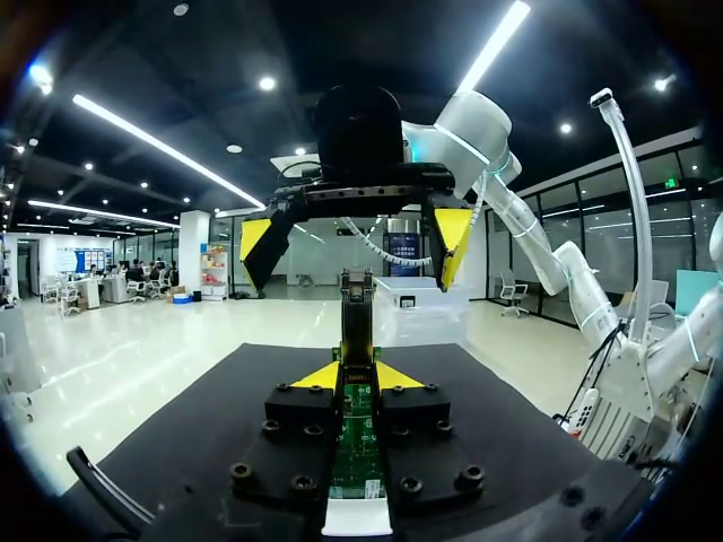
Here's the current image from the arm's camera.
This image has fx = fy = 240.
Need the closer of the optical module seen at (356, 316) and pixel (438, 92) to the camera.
The optical module seen at (356, 316)

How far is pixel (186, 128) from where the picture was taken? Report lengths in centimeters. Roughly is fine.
About 192 centimeters

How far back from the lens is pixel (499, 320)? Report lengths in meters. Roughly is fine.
About 3.83 meters

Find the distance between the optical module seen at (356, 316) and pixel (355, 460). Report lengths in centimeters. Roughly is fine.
About 13 centimeters

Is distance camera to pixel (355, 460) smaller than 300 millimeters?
Yes

